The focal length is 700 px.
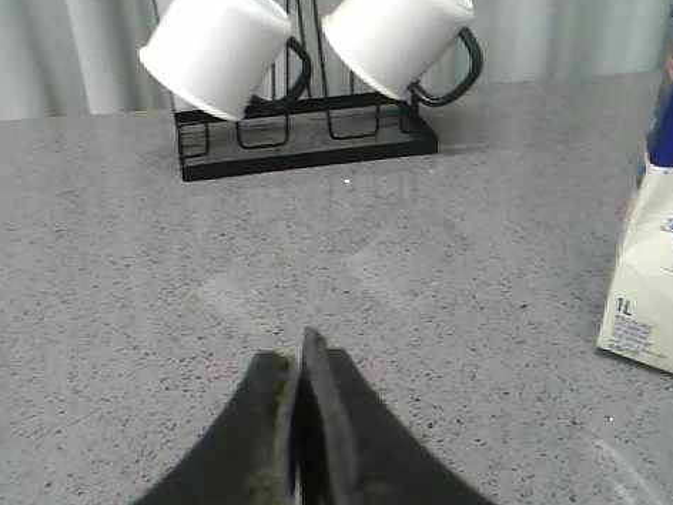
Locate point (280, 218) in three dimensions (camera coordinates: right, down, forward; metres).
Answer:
(-0.043, -0.025, 0.525)

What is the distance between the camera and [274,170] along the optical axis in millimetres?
592

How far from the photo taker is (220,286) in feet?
1.477

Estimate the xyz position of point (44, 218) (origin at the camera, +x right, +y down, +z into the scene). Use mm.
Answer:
(-224, -26, 528)

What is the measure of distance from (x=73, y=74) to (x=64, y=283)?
340mm

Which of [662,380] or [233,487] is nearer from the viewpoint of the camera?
[233,487]

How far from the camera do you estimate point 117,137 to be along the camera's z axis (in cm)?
66.3

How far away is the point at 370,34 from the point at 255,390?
46.5cm

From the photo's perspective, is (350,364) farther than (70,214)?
No

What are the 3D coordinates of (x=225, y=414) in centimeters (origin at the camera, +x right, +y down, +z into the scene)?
(-1.5, 2.2, 9.5)

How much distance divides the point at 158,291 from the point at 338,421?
372 mm

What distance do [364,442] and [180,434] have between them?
0.278 meters

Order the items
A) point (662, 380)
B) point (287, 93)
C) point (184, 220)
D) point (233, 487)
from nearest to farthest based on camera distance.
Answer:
point (233, 487) → point (662, 380) → point (184, 220) → point (287, 93)

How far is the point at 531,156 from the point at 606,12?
264 mm

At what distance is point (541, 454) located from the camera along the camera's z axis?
33.3 centimetres

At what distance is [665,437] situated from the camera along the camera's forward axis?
34.3 centimetres

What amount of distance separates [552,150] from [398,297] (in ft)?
0.859

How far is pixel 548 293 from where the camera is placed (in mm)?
441

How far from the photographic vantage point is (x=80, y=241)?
1.637ft

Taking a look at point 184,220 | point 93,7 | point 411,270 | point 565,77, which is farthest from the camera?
point 565,77

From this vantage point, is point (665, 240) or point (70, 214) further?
point (70, 214)

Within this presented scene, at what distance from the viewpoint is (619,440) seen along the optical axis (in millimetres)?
341

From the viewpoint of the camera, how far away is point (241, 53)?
50.3 cm
